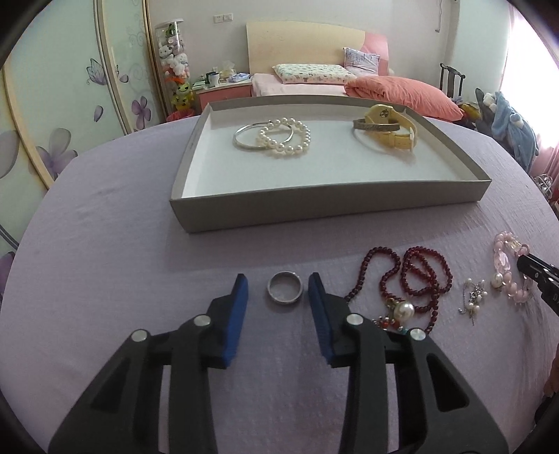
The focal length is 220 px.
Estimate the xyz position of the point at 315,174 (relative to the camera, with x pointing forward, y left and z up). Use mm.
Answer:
(193, -34, 50)

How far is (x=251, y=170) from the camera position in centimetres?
19.8

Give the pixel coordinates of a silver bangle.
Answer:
[244,138]

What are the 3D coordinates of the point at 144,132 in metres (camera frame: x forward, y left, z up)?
(0.289, 0.230, 0.165)

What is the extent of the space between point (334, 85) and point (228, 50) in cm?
102.7

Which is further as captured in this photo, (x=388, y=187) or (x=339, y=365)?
(x=388, y=187)

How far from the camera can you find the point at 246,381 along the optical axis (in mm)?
91

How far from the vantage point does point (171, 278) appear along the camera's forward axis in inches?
5.08

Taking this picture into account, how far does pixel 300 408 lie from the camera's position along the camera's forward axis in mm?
81

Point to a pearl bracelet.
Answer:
(284, 137)

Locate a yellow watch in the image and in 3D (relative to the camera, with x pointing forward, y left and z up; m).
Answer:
(401, 141), at (0.214, -0.149, 0.105)

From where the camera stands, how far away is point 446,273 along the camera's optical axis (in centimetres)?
12.5

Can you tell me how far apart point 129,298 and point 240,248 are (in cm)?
9.0

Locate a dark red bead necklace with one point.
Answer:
(415, 276)

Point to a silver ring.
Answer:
(284, 287)

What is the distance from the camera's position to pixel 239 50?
144.1 centimetres

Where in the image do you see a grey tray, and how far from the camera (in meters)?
(328, 209), 0.151 meters

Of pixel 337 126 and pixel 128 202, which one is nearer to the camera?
pixel 128 202

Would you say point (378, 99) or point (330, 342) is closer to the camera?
point (330, 342)

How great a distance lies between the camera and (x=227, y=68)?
150.1cm

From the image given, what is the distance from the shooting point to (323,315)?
82 millimetres

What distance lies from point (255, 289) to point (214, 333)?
0.183 feet

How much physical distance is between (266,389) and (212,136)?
0.876 ft
